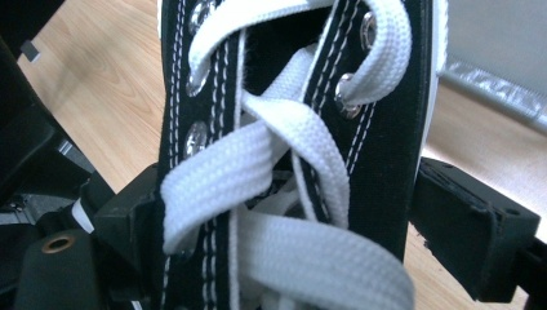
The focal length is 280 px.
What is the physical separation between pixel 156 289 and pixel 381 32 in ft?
0.246

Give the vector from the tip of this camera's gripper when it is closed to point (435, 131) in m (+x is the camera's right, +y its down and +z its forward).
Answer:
(0.133, -0.027, 0.131)

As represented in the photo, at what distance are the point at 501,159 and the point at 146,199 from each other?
0.868 feet

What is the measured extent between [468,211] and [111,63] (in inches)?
17.49

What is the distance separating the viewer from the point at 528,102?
0.223m

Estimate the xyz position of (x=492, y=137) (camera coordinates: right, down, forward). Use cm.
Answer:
(18.0, -1.4, 22.9)

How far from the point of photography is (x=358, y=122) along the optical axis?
0.229 feet

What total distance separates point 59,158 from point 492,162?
0.611 m

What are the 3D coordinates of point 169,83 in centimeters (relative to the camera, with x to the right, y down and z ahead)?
(-2.4, -1.6, 6.5)

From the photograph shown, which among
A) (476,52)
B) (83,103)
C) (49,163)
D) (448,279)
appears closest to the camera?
(448,279)

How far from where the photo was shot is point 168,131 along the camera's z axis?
64mm

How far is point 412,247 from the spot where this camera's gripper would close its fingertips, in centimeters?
17.0

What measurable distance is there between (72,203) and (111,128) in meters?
0.205

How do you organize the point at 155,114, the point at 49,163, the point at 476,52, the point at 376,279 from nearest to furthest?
1. the point at 376,279
2. the point at 476,52
3. the point at 155,114
4. the point at 49,163

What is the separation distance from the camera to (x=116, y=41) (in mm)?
397

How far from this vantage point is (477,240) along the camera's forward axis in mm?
66

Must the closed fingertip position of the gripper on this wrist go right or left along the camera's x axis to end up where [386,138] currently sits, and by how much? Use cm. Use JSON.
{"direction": "right", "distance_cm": 2.0}

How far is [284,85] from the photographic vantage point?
0.068 m

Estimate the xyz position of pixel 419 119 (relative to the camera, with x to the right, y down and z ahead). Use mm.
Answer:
(37, -9, 71)

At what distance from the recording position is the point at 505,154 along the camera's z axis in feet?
0.732

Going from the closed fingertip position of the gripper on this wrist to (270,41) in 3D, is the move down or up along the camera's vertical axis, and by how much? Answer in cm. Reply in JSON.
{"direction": "up", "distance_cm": 3.4}

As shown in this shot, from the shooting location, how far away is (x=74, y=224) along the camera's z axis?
0.435 metres

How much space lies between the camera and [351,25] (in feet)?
0.202

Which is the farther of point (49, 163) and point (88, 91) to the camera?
point (49, 163)

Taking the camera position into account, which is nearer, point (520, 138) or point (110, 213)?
point (110, 213)

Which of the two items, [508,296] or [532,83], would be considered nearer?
[508,296]

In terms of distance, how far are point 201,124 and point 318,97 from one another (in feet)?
0.085
